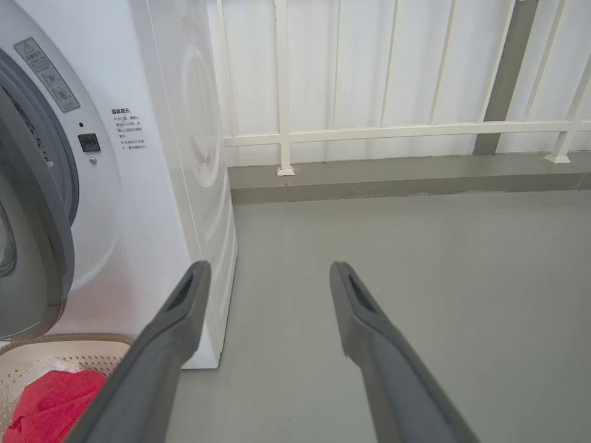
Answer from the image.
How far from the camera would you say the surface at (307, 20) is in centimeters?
Maybe 120.4 cm.
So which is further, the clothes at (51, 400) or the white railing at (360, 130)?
The white railing is the farther one.
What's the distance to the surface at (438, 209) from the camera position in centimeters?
That's 119.3 cm.
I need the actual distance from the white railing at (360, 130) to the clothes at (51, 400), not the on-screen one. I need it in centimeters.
Estimated: 129.8 cm.
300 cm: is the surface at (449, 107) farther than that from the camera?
no
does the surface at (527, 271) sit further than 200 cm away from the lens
no
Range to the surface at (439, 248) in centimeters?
The surface at (439, 248) sits about 97.2 cm away.
